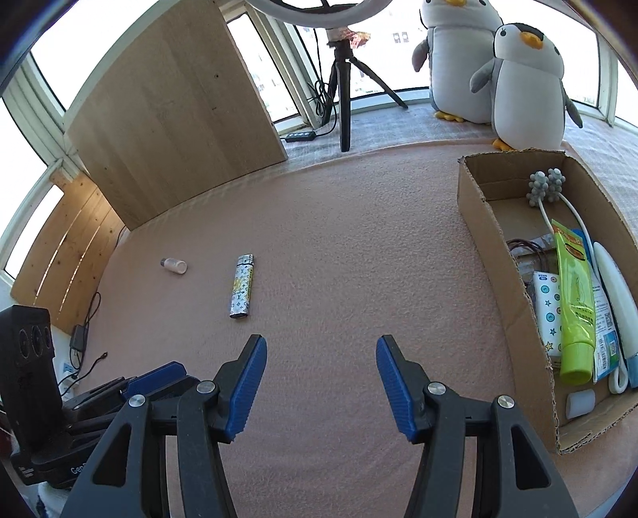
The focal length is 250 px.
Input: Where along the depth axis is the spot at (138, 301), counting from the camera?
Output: around 367 mm
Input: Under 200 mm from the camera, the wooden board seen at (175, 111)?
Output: no
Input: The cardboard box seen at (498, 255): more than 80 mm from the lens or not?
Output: yes
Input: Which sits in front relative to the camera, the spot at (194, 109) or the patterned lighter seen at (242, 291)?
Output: the patterned lighter seen at (242, 291)
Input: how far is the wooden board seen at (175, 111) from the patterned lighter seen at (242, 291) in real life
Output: around 384 mm
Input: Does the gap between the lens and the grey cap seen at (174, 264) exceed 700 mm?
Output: no
